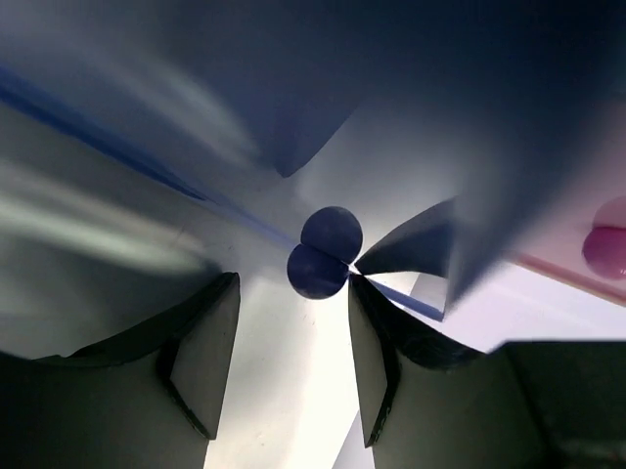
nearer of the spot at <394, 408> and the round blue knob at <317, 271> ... The spot at <394, 408>
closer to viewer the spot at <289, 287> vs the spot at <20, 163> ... The spot at <20, 163>
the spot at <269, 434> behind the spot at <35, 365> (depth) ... 24 centimetres
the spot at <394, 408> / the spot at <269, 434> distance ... 25 centimetres
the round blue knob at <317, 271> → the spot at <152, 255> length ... 5 centimetres
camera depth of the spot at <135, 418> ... 6 centimetres
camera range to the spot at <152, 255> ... 11 centimetres
